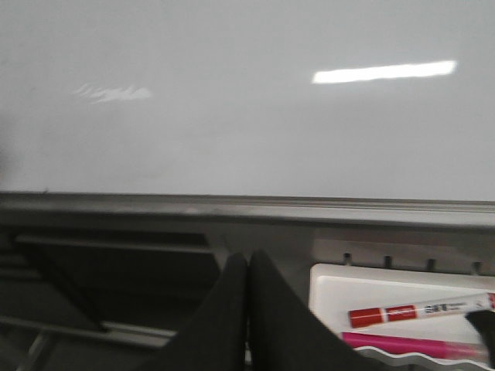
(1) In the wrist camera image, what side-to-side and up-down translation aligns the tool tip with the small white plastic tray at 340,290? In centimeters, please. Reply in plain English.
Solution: The gripper is lined up with the small white plastic tray at 340,290 once it moves 10.1 cm right and 18.9 cm down.
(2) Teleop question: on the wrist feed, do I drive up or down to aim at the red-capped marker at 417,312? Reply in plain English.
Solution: To be aimed dead at the red-capped marker at 417,312, I should move in my camera view down.
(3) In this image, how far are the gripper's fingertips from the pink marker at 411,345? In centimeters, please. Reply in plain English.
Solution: The distance separating the pink marker at 411,345 from the fingertips is 31.0 cm.
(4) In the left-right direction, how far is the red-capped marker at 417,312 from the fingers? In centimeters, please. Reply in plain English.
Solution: The sideways correction needed to align the end effector with the red-capped marker at 417,312 is 16.7 cm right.
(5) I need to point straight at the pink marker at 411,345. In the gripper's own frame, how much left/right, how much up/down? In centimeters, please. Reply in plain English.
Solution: In gripper coordinates, pointing the fingers straight at the pink marker at 411,345 calls for a shift of 15.2 cm right and 20.2 cm down.
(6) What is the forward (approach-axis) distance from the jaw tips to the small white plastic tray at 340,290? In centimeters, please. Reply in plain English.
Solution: Looking down the gripper's axis, the fingertips are behind the small white plastic tray at 340,290 by 24.3 cm.
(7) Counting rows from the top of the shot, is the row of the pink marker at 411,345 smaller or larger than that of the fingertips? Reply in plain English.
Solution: The row number is larger for the pink marker at 411,345.
